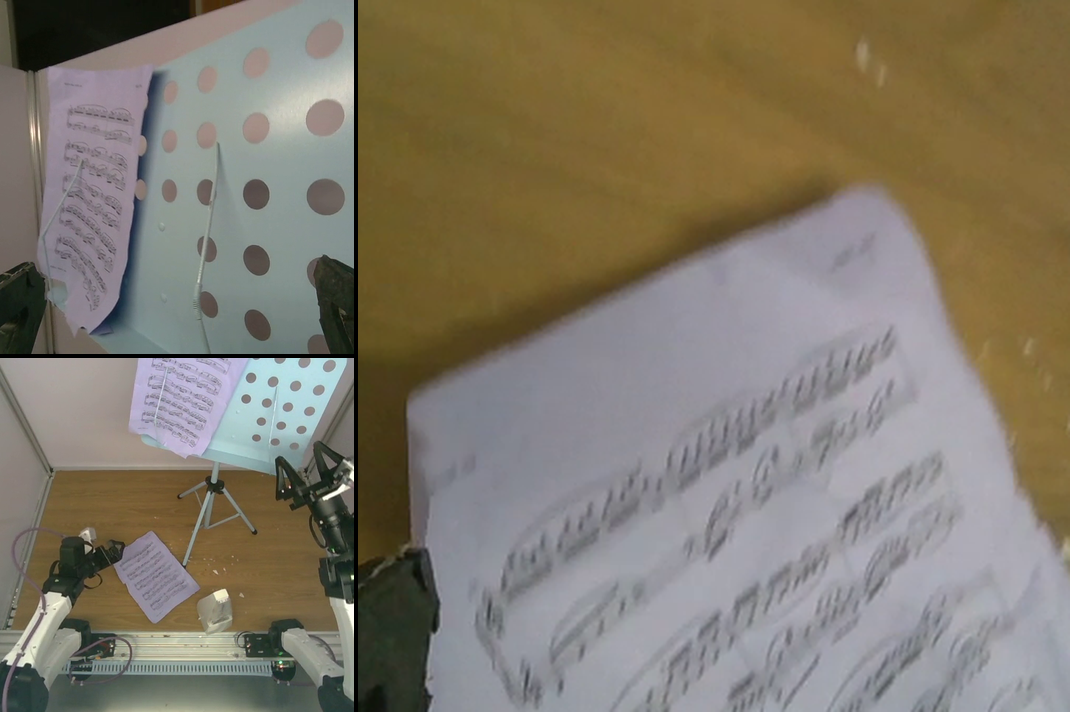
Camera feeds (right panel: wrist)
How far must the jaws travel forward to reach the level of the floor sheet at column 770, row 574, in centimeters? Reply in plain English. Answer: Measured along the approach axis, the fingertips are short of the floor sheet at column 770, row 574 by 11.2 centimeters.
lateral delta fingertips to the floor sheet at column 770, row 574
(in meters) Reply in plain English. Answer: Lining my fingers up with the floor sheet at column 770, row 574 takes a sideways move of 0.012 meters left.
